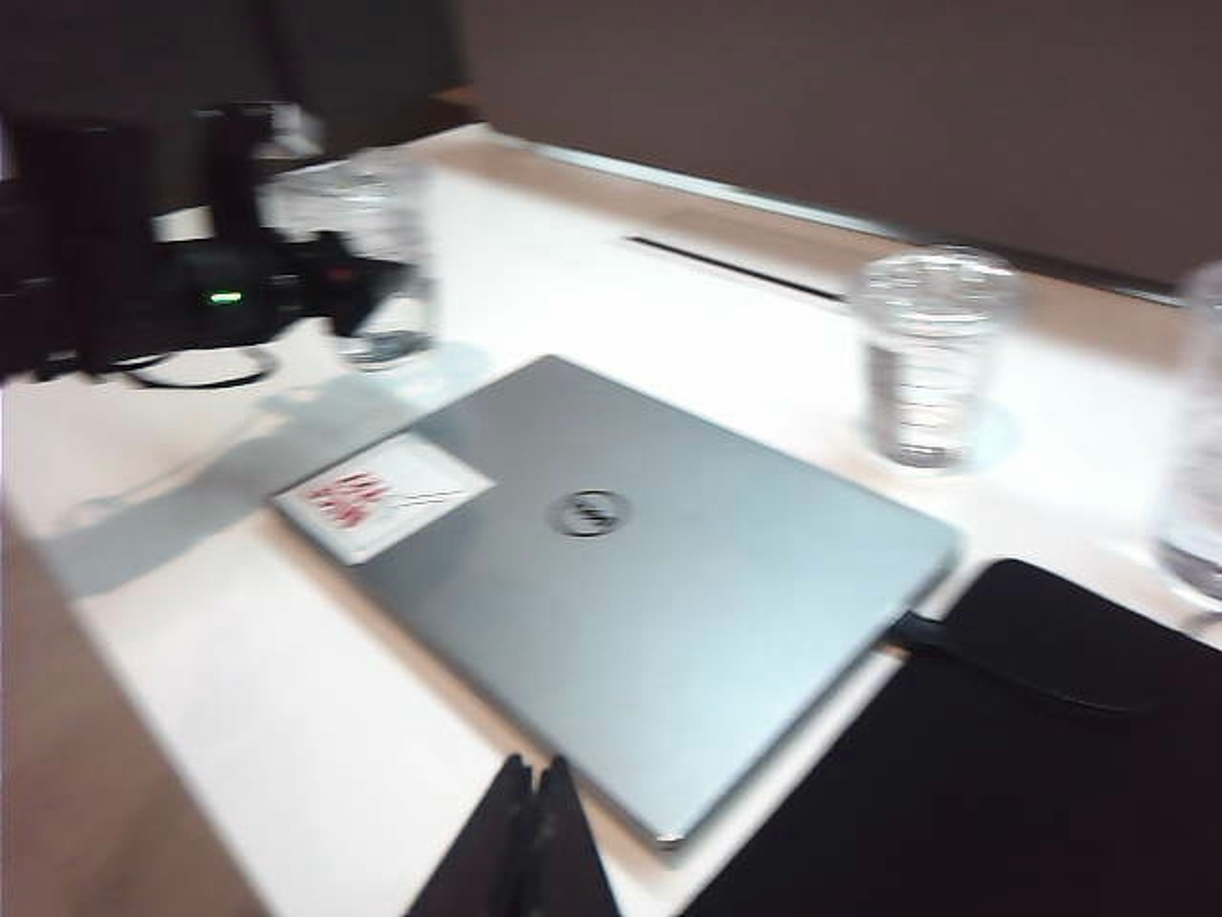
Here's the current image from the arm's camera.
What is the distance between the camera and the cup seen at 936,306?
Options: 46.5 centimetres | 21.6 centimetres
46.5 centimetres
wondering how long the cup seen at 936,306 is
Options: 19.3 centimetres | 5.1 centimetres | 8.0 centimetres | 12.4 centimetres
12.4 centimetres
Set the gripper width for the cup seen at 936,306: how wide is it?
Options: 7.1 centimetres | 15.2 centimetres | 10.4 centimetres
7.1 centimetres
